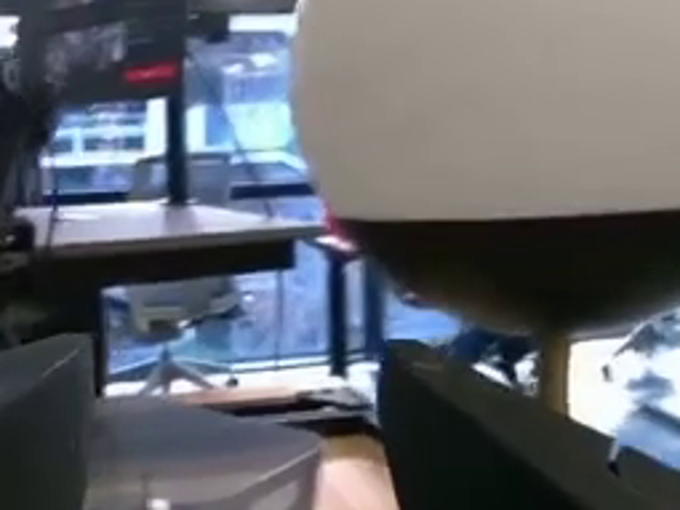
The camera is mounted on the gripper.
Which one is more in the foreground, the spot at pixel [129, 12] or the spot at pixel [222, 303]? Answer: the spot at pixel [129, 12]
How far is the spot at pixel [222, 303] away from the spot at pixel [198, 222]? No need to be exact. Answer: 2.0 metres
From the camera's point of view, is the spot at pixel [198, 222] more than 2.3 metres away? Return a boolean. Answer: false
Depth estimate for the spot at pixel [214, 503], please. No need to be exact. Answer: 0.5 metres
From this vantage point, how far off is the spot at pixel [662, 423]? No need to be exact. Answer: 3.6 metres
